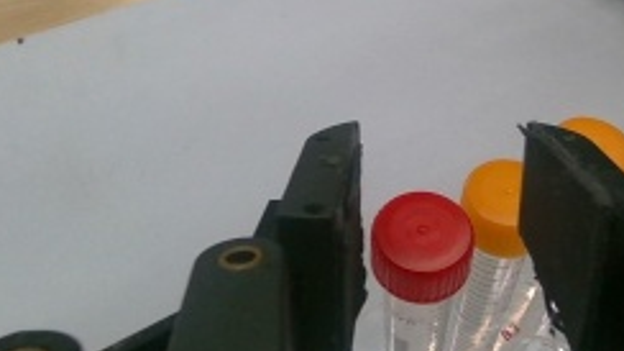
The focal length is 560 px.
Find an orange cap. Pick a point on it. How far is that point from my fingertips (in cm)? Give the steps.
Where the fingertips would meet: pixel (433, 198), depth ≈ 11.4 cm
Orange cap: pixel (492, 183), depth ≈ 12.6 cm
Forward = object depth - fingertip depth = 12.6 - 11.4 = 1.2 cm
Right of the fingertips ≈ 1.4 cm
Down from the fingertips ≈ -0.3 cm
Straight-line distance = √(forward² + right² + down²) = √(1.2² + 1.4² + (-0.3)²) = 1.9 cm
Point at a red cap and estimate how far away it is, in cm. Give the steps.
Position in the image: (420, 229)
Opposite edges: (421, 193), (421, 301)
Size in the image = 301 - 193 = 108 px
True size ≈ 2.2 cm
Depth = focal length × true size / size in the image = 560 × 2.2 / 108 = 11.4 cm
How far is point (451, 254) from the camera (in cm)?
10.9
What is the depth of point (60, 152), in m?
0.29
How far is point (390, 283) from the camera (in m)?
0.11
